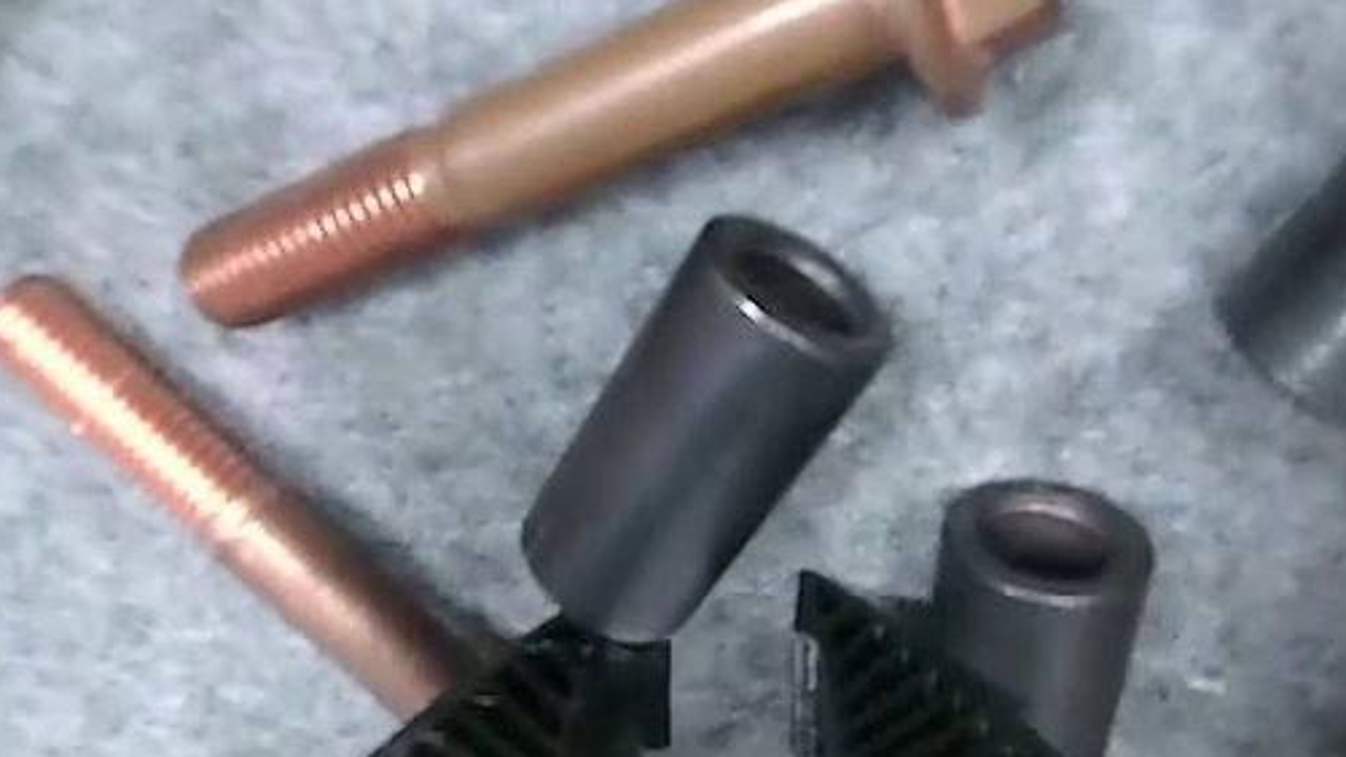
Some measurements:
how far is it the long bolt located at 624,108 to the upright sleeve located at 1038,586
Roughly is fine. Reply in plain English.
Around 2 in.
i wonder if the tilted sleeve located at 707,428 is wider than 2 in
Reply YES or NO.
NO
